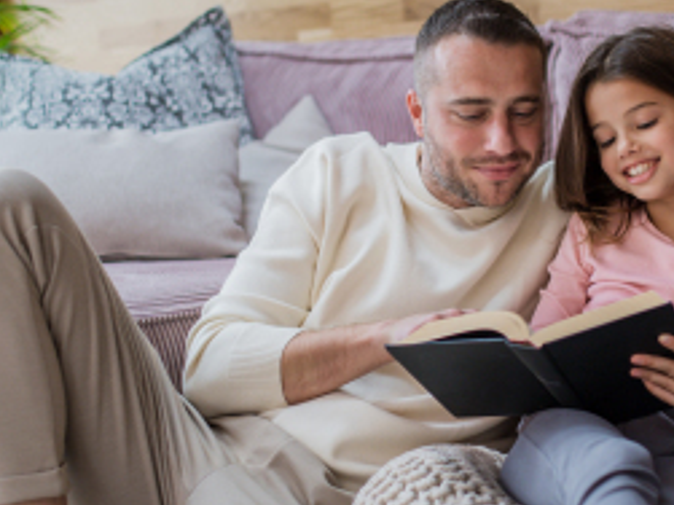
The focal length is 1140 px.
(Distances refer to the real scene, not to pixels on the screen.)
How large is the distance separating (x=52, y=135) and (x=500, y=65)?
1.19 m

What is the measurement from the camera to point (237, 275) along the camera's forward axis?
5.10 ft

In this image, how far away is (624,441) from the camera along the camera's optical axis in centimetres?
112

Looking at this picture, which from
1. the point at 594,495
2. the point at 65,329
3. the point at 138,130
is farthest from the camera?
the point at 138,130

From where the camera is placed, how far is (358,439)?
1.42 metres

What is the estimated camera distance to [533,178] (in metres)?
1.63

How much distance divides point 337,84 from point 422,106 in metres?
0.94

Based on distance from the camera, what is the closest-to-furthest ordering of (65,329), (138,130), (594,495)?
1. (594,495)
2. (65,329)
3. (138,130)

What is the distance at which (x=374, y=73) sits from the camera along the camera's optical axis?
245 cm

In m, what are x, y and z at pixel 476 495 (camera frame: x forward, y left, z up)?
(1.22, -0.15, -0.26)

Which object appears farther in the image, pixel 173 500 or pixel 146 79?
pixel 146 79

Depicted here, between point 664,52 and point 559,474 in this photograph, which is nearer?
point 559,474

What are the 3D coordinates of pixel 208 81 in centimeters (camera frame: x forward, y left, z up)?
(256, 27, 37)

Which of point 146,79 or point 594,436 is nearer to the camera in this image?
point 594,436

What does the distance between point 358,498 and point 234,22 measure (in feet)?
7.26

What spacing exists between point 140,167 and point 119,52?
1305mm

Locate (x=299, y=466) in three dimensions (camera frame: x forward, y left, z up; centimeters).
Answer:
(140, 4, -26)

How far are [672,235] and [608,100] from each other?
0.66 ft

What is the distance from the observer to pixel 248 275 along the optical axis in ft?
5.07

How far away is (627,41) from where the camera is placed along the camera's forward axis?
1.46m

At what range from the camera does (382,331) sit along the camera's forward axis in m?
1.39

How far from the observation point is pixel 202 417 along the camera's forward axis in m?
1.50

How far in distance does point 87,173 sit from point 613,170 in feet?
3.91
